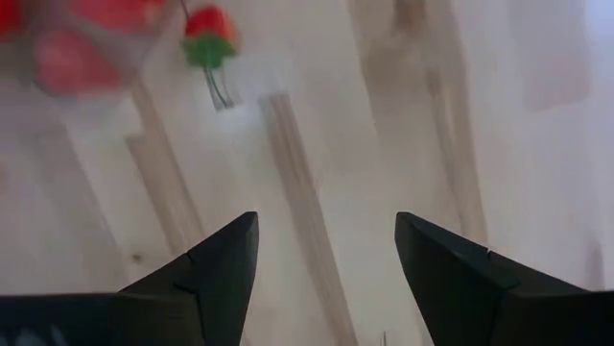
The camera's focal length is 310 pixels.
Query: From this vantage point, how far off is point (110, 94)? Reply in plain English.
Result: Point (110, 94) sits 178 mm from the camera.
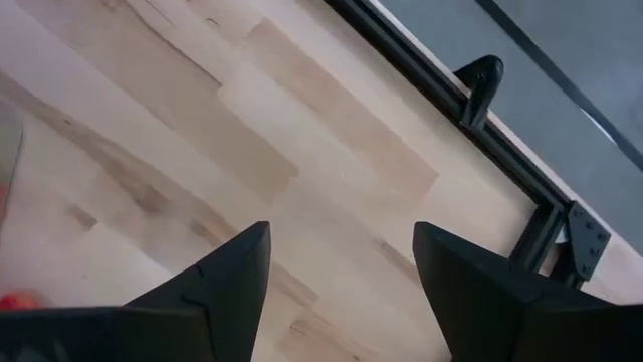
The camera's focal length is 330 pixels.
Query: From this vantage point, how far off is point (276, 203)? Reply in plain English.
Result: Point (276, 203) sits 282 mm from the camera.
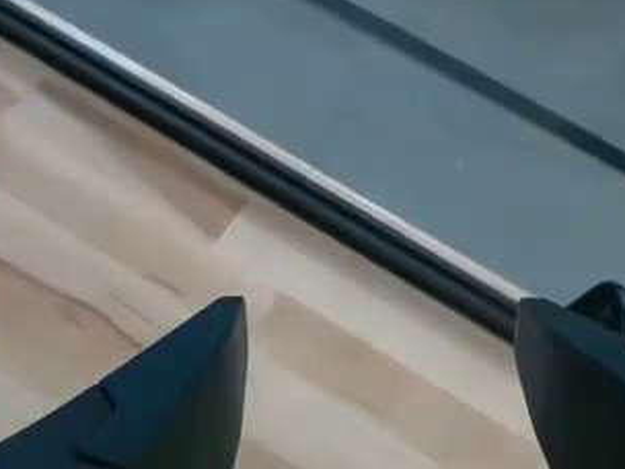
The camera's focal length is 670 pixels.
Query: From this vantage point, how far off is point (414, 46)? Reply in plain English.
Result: Point (414, 46) sits 1817 mm from the camera.
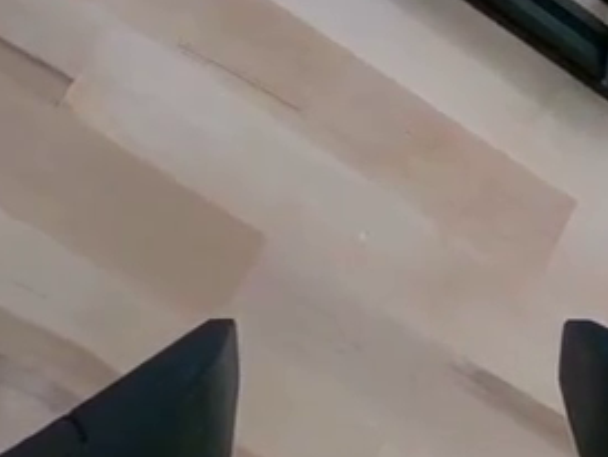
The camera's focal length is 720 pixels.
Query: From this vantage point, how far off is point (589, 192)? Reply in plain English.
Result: Point (589, 192) sits 323 mm from the camera.
